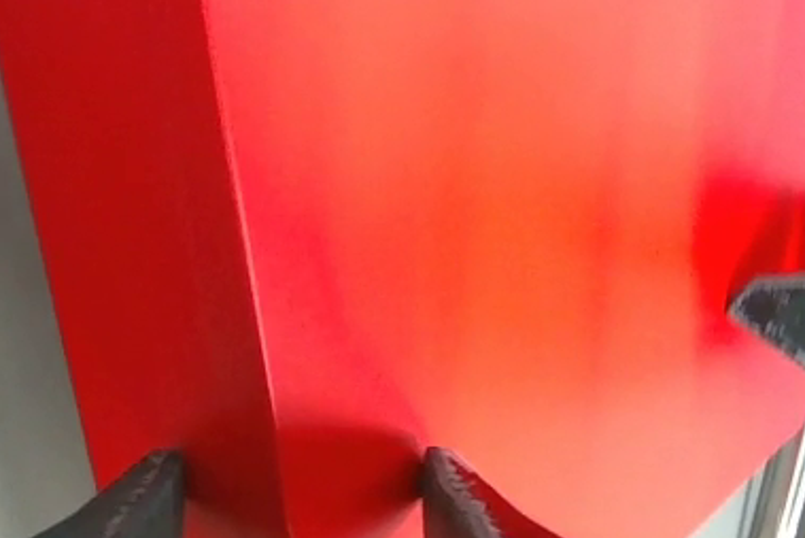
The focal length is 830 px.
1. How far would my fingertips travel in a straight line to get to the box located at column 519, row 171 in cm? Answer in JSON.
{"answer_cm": 6.7}
